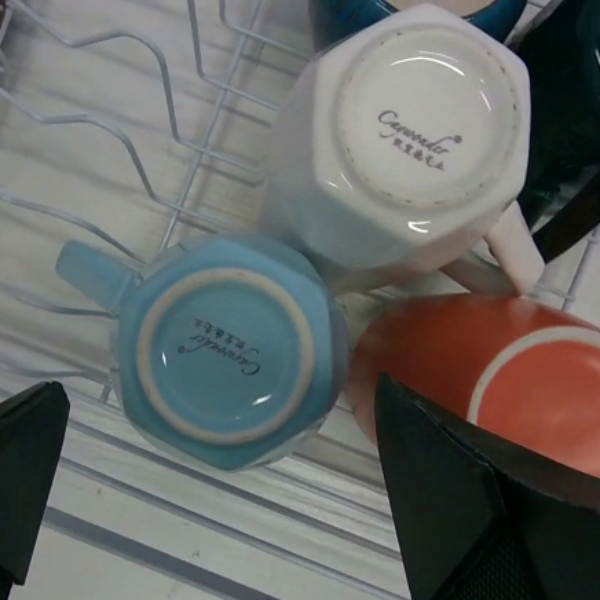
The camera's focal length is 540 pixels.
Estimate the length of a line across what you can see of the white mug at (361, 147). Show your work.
True span ≈ 7.3 cm
Endpoints: (270, 146), (527, 150)
Apparent span = √((527 - 270)² + (150 - 146)²) = 257 px
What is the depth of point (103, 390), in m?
0.282
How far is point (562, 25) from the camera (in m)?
0.176
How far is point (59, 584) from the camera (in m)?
0.288
